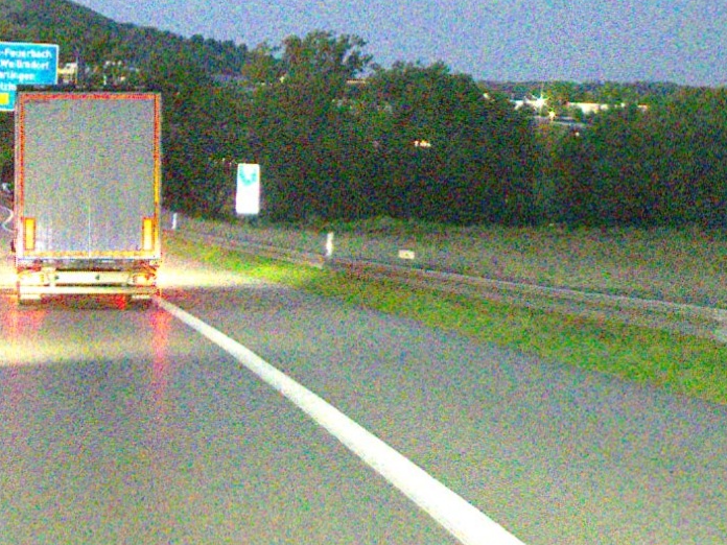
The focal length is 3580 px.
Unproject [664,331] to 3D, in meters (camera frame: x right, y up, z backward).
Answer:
(3.35, -0.65, -40.03)

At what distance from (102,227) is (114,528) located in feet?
144

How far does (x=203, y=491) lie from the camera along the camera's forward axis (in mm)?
20161

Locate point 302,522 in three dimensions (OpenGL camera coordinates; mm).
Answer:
(-309, -1260, -18132)

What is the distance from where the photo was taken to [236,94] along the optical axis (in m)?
61.3

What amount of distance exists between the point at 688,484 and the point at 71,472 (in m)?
3.69

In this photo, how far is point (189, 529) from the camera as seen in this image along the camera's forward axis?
1771 cm

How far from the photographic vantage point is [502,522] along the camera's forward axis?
18187 mm

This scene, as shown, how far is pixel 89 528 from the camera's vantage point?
17.7m

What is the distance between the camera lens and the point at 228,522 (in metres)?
18.0

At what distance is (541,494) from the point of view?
783 inches

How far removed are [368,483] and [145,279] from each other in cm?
4096

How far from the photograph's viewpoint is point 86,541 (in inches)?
668

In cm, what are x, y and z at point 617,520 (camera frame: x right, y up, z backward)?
(130, -126, -1844)

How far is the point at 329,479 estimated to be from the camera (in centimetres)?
2121
